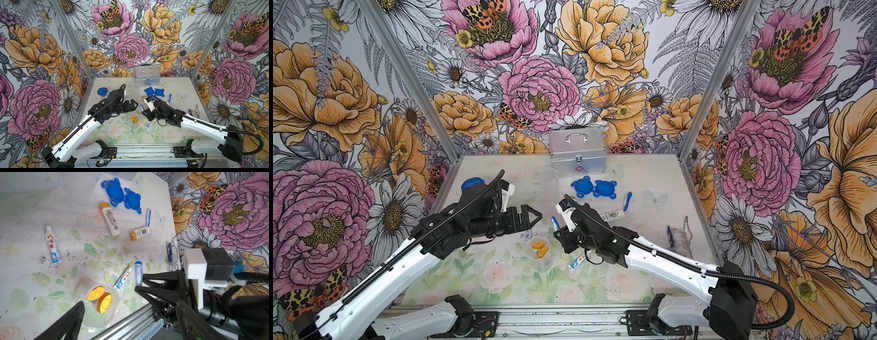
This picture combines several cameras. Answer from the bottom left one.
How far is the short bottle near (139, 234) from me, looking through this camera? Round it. 17 in.
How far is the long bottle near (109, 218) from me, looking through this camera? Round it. 14 in.
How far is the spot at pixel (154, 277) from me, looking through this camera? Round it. 8 in.
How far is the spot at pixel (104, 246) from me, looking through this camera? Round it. 14 in.
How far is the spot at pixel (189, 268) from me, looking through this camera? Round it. 5 in.
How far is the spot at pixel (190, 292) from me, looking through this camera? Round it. 6 in.
